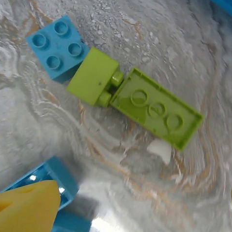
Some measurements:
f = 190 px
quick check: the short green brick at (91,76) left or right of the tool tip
left

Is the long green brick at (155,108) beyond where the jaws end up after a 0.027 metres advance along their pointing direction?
Yes

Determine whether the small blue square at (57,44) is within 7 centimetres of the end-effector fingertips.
No

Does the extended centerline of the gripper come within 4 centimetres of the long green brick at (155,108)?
Yes

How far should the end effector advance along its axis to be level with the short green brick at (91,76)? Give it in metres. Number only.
0.045

